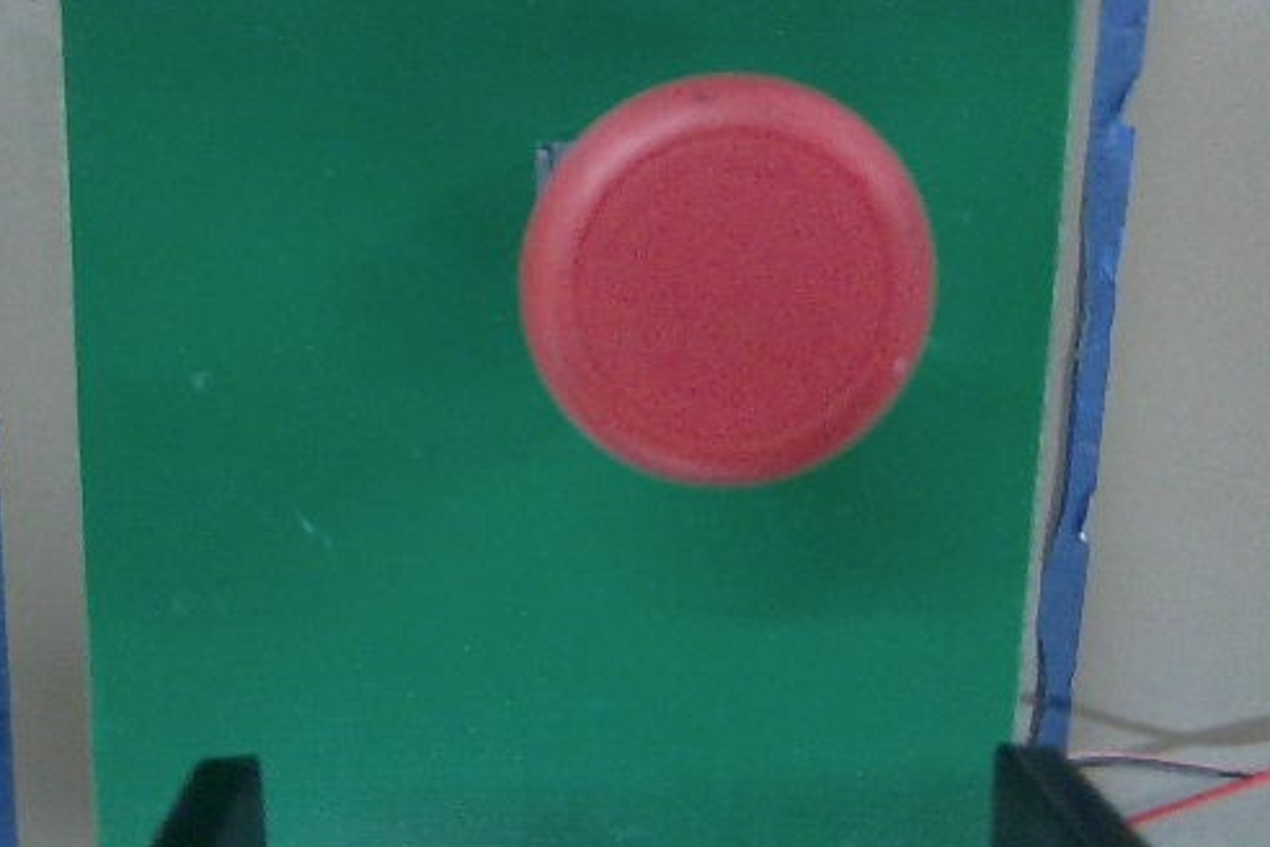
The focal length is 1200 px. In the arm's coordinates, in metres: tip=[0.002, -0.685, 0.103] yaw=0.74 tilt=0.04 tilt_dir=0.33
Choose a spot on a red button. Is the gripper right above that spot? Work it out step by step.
Red button: at (729, 254)
Going straight down, the gripper lands at: (598, 675)
Error right in the image ≈ 0.015 m
Error up in the image ≈ 0.070 m
Image right, in the arm's axes = (cos(yaw), sin(yaw)) = (cos(0.74), sin(0.74)) = (0.738, 0.674)
Image up, in the arm's axes = (-sin(yaw), cos(yaw)) = (-0.674, 0.738)
Move = error right × image right + error up × image up = 0.015 × (0.738, 0.674) + 0.070 × (-0.674, 0.738) = (-0.036, 0.062) m
Goal = tip + move = (0.002, -0.685) + (-0.036, 0.062) = (-0.034, -0.623) m
Length of the move = √((-0.036)² + 0.062²) = 0.072 m
Lined up (within 0.02 m)? 0.072 ≥ 0.02, so no
